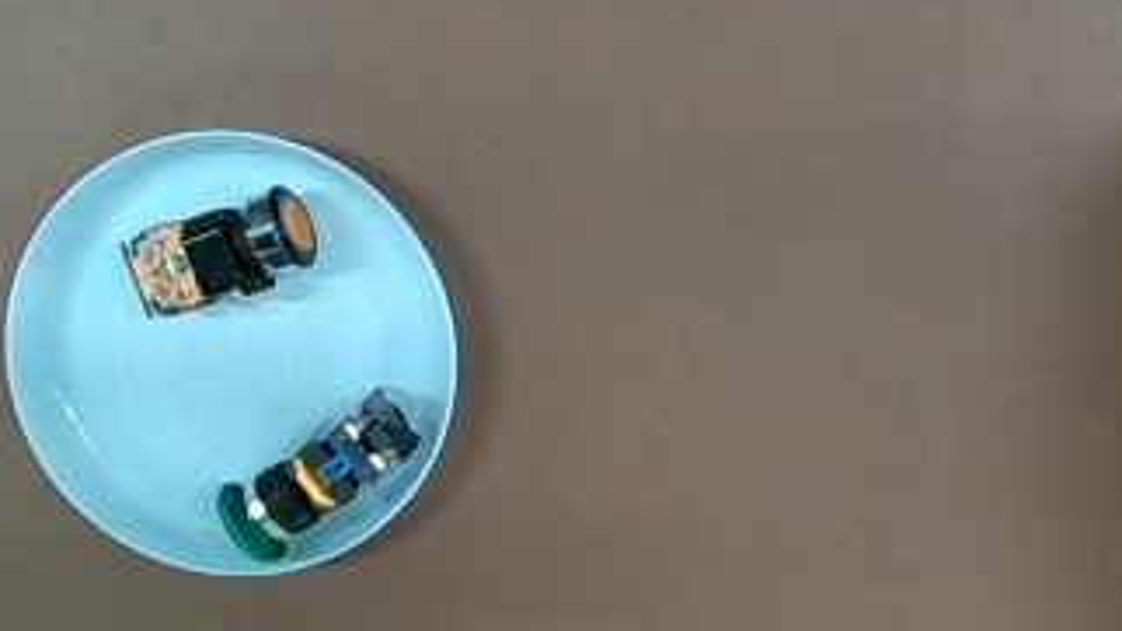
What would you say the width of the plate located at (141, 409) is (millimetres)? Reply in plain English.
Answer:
The real width of the plate located at (141, 409) is roughly 184 millimetres.
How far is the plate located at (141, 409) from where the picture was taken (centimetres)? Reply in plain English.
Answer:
The plate located at (141, 409) appears at a camera distance of 56.7 centimetres.
